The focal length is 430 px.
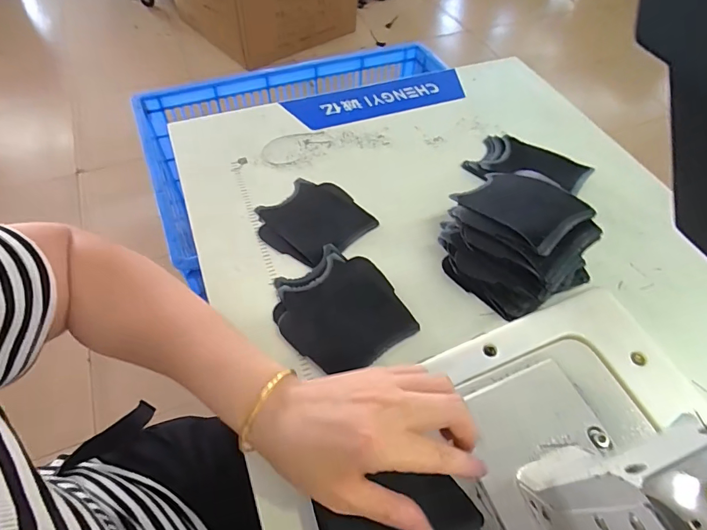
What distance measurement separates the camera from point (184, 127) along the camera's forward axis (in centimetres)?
54.7

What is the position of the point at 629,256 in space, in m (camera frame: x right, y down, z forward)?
(0.290, -0.009, 0.447)

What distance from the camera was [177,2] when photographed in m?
2.14

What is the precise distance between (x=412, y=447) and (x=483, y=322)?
181 mm

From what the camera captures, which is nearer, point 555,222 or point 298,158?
point 555,222

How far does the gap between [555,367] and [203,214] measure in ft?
1.24

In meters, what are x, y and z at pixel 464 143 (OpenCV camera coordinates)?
(0.144, -0.158, 0.551)

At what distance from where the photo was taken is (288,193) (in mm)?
485

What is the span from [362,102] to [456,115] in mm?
132

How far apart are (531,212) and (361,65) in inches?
29.94

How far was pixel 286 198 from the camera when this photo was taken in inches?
18.88

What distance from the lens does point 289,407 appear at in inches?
10.51

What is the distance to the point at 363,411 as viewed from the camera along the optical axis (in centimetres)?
25.2

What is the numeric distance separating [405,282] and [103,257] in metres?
0.26

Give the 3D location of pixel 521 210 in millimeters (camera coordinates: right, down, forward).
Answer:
(152, -49, 384)

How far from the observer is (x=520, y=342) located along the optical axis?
36.7 centimetres

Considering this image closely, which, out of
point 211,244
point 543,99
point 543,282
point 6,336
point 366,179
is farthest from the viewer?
point 543,99

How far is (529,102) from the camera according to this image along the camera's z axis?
568 mm

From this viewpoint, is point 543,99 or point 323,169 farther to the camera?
point 543,99

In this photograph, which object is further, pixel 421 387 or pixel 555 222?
pixel 555 222

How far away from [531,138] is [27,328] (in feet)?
1.81

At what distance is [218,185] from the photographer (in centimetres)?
48.9

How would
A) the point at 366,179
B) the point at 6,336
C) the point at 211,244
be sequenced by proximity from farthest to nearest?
the point at 366,179, the point at 211,244, the point at 6,336
